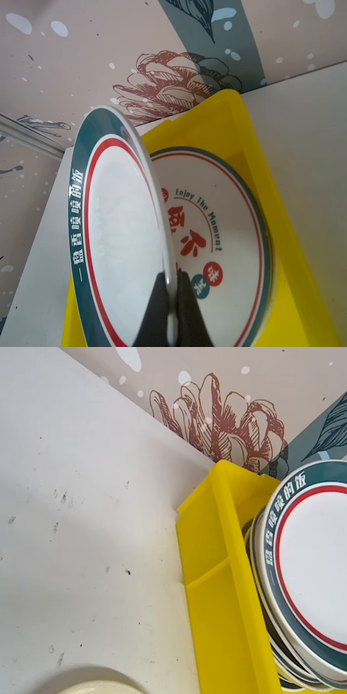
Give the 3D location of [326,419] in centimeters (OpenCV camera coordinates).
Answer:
(22.4, -13.6, 51.2)

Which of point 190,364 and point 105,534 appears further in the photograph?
point 190,364

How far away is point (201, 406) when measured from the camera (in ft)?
1.68

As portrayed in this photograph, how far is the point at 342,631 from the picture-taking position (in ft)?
1.05

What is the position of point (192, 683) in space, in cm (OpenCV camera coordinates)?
(1.9, 15.2, 31.6)

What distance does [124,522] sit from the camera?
0.37 metres

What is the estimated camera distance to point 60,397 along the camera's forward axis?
0.41 meters

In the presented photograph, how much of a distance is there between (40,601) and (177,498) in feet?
0.76

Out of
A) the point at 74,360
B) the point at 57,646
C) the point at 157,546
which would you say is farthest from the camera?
the point at 74,360

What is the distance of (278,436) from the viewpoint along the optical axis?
0.53 m

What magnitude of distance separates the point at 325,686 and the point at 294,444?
345 millimetres

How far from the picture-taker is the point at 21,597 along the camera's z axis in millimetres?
261

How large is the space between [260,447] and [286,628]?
32.8 centimetres

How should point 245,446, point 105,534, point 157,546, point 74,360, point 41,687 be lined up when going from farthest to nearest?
point 245,446 → point 74,360 → point 157,546 → point 105,534 → point 41,687

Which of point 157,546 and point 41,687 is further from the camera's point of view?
point 157,546

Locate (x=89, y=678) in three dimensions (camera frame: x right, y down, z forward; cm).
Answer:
(-7.1, 12.3, 26.0)

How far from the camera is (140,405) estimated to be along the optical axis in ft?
1.69

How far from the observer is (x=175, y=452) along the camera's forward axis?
1.631ft

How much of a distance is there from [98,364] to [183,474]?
0.19 m

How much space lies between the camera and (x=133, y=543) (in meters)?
0.36

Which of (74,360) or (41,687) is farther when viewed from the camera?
(74,360)

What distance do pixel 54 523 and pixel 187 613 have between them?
0.547 feet

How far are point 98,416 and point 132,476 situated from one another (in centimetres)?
8.9
